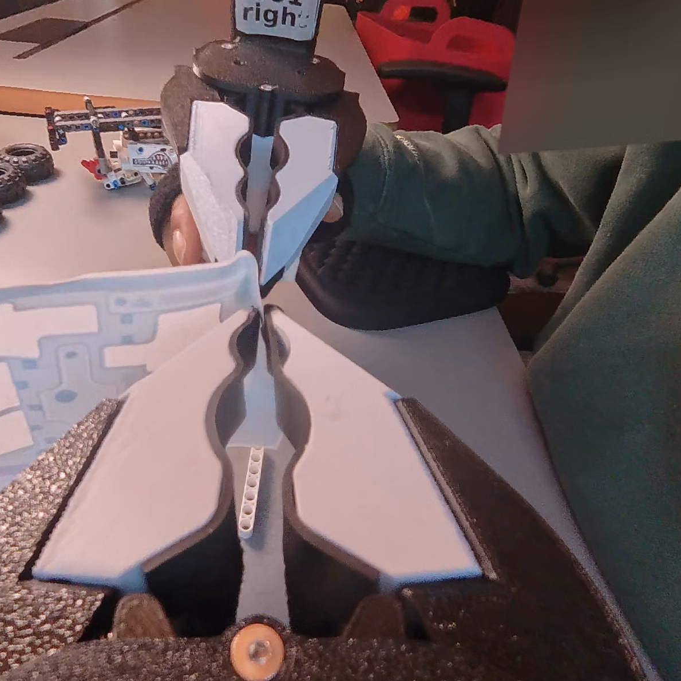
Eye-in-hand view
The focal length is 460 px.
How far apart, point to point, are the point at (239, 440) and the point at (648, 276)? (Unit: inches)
About 9.4in
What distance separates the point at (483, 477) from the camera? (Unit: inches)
About 3.3in
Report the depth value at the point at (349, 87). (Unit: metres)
About 0.780m
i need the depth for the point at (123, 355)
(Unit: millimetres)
About 132mm
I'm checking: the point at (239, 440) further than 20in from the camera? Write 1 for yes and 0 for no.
0
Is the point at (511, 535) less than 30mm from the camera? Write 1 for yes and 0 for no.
0
